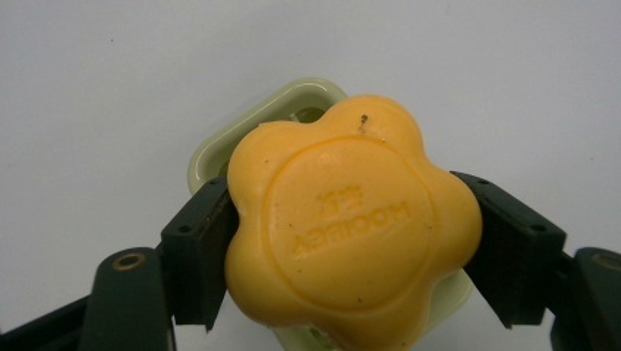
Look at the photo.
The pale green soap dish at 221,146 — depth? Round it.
15 centimeters
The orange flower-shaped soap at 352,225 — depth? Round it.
7 centimeters
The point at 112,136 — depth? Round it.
19 centimeters
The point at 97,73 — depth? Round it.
20 centimeters
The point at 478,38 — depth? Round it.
18 centimeters
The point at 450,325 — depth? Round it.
15 centimeters
